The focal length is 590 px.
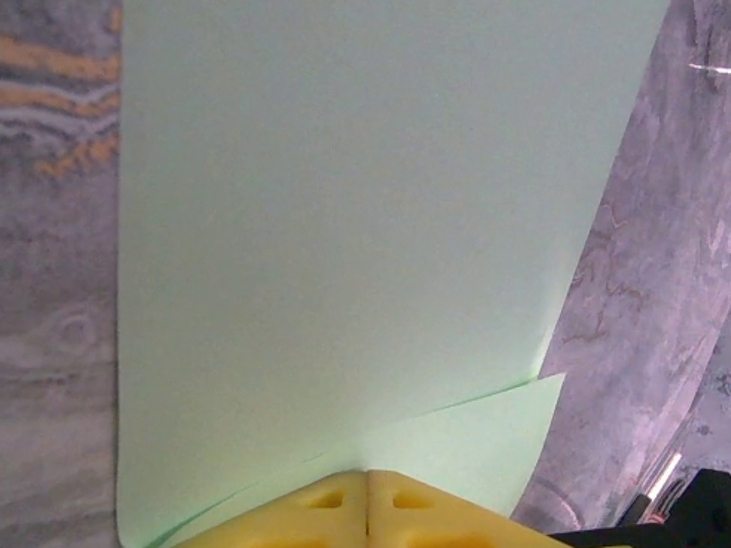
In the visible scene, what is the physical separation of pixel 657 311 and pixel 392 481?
21.0 centimetres

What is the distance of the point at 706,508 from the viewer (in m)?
0.17

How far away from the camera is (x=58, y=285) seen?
4.6 centimetres

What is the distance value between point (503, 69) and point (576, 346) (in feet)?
0.35

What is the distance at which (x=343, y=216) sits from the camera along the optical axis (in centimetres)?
7.0

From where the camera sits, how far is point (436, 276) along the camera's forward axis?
0.304 feet

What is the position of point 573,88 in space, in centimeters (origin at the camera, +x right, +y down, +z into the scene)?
(3.9, -3.5, 11.0)

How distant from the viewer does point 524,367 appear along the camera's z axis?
0.14 meters

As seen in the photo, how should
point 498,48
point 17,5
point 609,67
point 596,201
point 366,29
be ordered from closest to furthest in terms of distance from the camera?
1. point 17,5
2. point 366,29
3. point 498,48
4. point 609,67
5. point 596,201

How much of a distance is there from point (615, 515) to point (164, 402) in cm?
40.7

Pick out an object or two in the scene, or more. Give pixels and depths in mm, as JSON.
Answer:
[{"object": "sheet", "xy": [347, 212], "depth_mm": 71}]

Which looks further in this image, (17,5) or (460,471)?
(460,471)

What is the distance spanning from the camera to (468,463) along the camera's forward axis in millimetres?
131

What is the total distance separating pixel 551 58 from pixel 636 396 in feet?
0.77

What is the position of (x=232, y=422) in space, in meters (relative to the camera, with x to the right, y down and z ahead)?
(-0.015, 0.017, 0.067)

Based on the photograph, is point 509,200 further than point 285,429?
Yes

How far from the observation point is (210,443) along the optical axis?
66 millimetres

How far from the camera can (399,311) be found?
0.09 m
